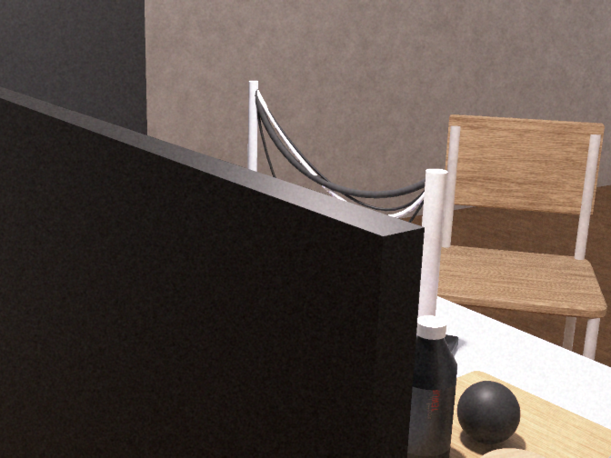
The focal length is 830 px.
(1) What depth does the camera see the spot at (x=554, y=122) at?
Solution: Somewhere near 90.9 in.
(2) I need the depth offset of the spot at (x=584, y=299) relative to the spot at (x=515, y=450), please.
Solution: It's 57.1 in farther away.
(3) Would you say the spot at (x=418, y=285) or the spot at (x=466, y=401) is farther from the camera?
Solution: My answer is the spot at (x=466, y=401).
